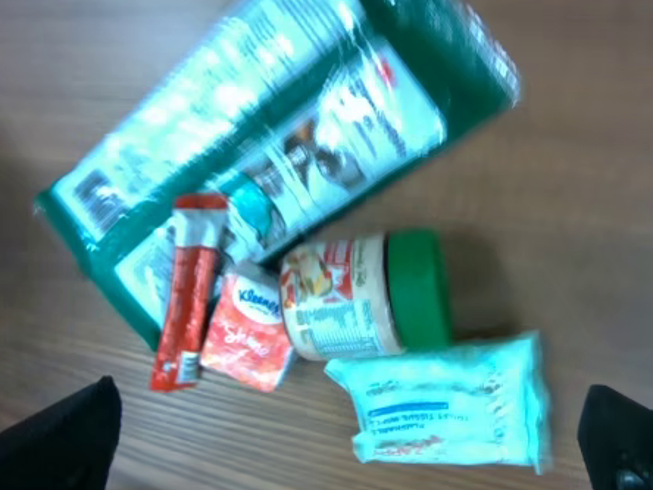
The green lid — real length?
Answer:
0.063 metres
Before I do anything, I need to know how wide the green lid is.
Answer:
0.029 metres
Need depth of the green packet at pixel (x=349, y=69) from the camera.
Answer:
0.270 metres
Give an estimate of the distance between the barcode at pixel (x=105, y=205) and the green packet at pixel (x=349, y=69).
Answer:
0.189 metres
